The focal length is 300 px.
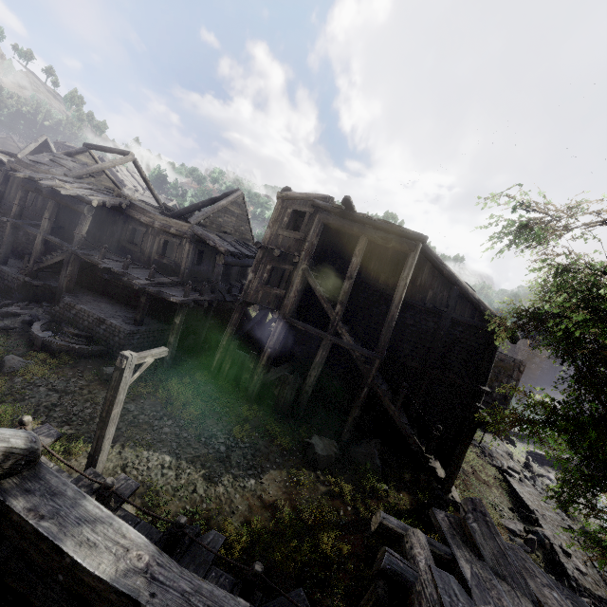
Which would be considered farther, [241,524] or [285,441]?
[285,441]

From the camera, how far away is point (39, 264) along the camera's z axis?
16.3 m

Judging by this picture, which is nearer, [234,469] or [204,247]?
[234,469]

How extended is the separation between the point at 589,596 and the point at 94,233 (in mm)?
28277

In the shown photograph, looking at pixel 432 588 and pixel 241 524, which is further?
pixel 241 524

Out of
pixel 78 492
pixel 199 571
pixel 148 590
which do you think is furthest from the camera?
pixel 199 571

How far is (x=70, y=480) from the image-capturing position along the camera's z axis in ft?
19.9

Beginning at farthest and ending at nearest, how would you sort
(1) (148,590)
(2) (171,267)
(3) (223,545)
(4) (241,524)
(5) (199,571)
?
(2) (171,267)
(4) (241,524)
(3) (223,545)
(5) (199,571)
(1) (148,590)

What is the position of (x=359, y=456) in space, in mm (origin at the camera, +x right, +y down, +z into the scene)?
(2403, 6522, 12922)

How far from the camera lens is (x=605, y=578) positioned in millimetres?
11945

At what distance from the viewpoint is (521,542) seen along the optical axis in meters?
12.7

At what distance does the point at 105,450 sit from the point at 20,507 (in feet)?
18.9

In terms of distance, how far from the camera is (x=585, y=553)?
13.1 meters

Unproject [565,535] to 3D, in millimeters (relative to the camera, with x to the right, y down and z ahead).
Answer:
(11915, 10536, 13789)

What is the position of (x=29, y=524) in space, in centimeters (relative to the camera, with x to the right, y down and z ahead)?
(-214, 172, 237)

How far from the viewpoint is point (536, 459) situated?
2556cm

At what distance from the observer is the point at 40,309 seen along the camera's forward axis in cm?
1541

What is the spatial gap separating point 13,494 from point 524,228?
866 centimetres

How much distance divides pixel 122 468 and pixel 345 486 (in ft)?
25.2

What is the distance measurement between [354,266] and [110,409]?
33.6 ft

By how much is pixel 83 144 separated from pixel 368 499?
30400mm

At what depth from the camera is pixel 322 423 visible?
14391 mm

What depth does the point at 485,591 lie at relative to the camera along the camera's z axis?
3693mm
